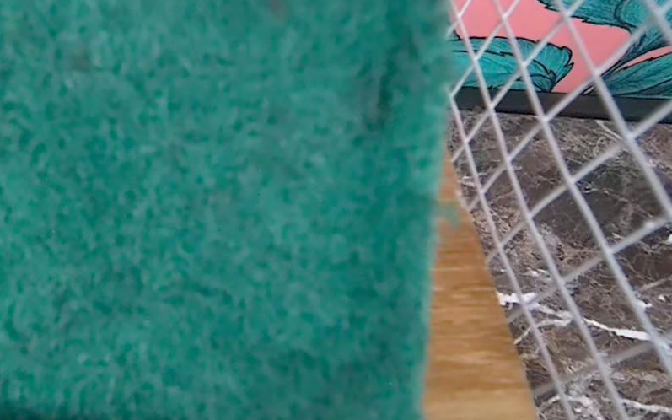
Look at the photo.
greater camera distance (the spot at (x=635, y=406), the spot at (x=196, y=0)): The spot at (x=635, y=406).
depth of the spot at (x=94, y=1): 5 centimetres.
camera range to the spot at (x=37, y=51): 5 centimetres.
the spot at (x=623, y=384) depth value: 44 centimetres.
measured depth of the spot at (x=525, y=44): 52 centimetres.
